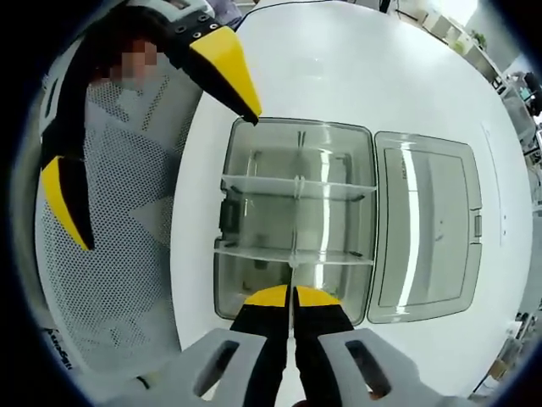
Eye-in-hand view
the spot at pixel [377, 316] depth value	4.4 in
lens-to-spot at pixel [269, 80] distance	7.7 in
measured depth of the white round table located at [356, 68]	7.8 in
the spot at pixel [365, 64] depth	7.9 in
the spot at pixel [212, 187] distance to camera	6.9 in
nearer to lens (the spot at pixel [183, 252] / the spot at pixel [390, 162])	the spot at pixel [390, 162]
